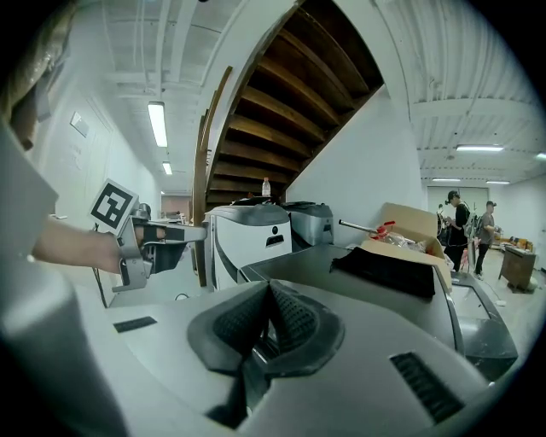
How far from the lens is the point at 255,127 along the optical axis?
109.8 cm

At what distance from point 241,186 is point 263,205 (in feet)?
3.61

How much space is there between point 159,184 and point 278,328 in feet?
16.94

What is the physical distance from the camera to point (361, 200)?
1.28 meters

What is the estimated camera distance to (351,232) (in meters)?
1.38

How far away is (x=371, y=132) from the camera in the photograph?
1068 mm

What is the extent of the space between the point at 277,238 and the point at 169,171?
441.0 centimetres

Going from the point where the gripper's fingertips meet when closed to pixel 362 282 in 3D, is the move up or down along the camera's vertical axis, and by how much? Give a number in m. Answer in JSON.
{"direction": "down", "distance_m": 0.139}

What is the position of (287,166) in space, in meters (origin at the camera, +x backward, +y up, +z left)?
(-1.673, 0.687, -0.201)

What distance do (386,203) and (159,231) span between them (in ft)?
5.40

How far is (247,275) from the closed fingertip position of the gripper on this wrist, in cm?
31.4

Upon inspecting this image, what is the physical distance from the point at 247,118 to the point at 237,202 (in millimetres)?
850

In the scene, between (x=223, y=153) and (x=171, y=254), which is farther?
(x=223, y=153)

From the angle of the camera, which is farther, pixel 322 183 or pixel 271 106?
pixel 322 183

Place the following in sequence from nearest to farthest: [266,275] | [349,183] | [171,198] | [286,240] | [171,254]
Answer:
[171,254] → [266,275] → [286,240] → [349,183] → [171,198]

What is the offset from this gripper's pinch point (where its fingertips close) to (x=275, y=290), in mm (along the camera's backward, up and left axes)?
(12, -6, -9)

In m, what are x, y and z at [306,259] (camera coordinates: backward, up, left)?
(-0.519, -0.178, -0.141)

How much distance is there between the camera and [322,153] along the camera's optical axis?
153.7cm

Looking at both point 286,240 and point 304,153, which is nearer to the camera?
point 286,240

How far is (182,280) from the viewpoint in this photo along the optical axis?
161.9cm

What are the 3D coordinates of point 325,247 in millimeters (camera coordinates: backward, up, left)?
(-653, -167, -281)

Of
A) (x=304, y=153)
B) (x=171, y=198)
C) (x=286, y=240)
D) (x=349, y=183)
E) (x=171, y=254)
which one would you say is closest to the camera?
(x=171, y=254)

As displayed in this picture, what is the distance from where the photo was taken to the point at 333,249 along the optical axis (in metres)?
0.62

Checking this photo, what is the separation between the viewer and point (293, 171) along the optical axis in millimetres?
1863

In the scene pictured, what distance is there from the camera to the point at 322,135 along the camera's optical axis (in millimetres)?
1385

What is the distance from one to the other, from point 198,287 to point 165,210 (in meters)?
3.80

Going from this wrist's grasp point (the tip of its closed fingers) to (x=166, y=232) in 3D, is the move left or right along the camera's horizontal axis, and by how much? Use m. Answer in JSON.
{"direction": "left", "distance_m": 0.151}
